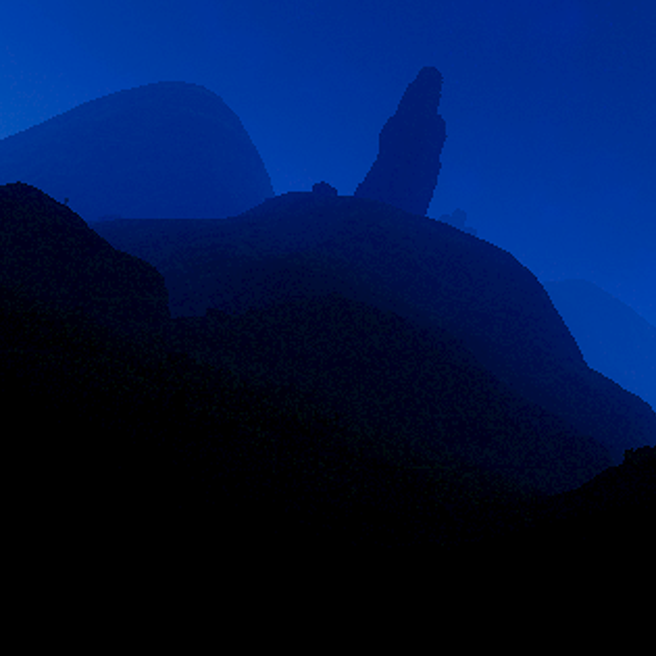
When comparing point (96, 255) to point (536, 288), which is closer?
point (96, 255)

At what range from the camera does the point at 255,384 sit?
25.4 metres

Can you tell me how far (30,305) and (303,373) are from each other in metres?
13.3

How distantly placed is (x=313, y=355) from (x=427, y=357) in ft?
31.7

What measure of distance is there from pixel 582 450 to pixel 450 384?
9892mm

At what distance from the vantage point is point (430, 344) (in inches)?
1758

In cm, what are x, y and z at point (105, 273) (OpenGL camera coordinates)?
(-1061, 257, -3174)

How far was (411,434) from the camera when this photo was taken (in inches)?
1159

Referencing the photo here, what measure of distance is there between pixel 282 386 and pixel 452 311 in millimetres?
40793

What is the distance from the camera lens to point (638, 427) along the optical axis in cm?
6160

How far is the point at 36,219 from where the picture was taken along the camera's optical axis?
32.0 metres

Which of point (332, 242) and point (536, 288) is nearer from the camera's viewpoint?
point (332, 242)

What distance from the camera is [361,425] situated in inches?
993

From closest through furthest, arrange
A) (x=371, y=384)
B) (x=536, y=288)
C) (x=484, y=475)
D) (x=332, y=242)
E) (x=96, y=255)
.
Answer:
(x=484, y=475), (x=96, y=255), (x=371, y=384), (x=332, y=242), (x=536, y=288)

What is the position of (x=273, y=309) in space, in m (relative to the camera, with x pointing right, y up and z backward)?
(-3.24, 1.11, -40.12)

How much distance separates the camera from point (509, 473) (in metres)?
31.8

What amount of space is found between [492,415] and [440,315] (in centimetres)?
2433

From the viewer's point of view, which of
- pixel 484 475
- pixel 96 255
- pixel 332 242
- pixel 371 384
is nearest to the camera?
pixel 484 475

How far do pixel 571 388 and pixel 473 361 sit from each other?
1902cm

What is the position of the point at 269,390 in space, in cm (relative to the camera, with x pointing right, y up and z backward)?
(-219, -237, -2504)

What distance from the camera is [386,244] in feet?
237

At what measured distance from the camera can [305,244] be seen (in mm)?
73666
